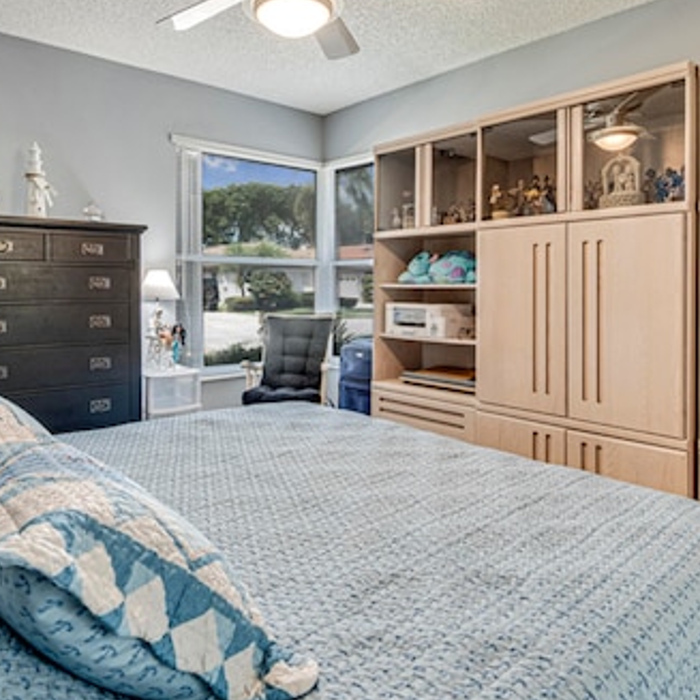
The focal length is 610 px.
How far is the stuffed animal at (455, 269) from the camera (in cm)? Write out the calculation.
Endpoints: (429, 267), (475, 267)
Actual size ≈ 27.9 cm
Size in pixels = 475 - 429 = 46 px
Depth = focal length × actual size / size in pixels = 610 × 27.9 / 46 = 370.0 cm
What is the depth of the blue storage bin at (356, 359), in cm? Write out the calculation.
Endpoints: (358, 337), (358, 381)
Actual size ≈ 31.0 cm
Size in pixels = 381 - 337 = 44 px
Depth = focal length × actual size / size in pixels = 610 × 31.0 / 44 = 429.8 cm
